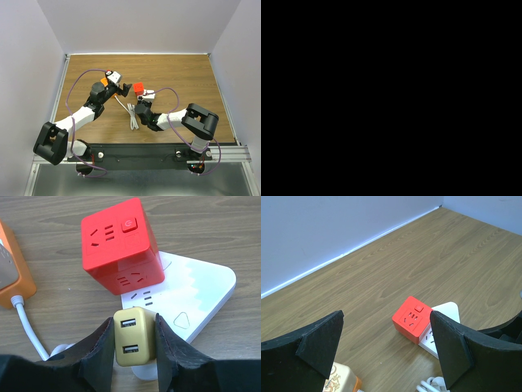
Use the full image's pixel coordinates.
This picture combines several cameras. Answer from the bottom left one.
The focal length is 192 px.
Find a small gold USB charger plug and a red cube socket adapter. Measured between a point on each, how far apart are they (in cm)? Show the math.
Small gold USB charger plug: pixel (134, 337), depth ≈ 13.3 cm
Red cube socket adapter: pixel (120, 243), depth ≈ 15.0 cm
Difference across the image ≈ 7.1 cm
Depth difference = 15.0 - 13.3 = 1.7 cm
Total distance = √(difference across the image² + depth difference²) = √(7.1² + 1.7²) = 7.3 cm
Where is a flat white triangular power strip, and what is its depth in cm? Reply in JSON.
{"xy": [199, 292], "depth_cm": 18.3}
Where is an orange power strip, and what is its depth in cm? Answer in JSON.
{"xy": [6, 272], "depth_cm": 21.0}
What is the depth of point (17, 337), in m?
0.220
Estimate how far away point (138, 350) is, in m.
0.132
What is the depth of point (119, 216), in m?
0.158
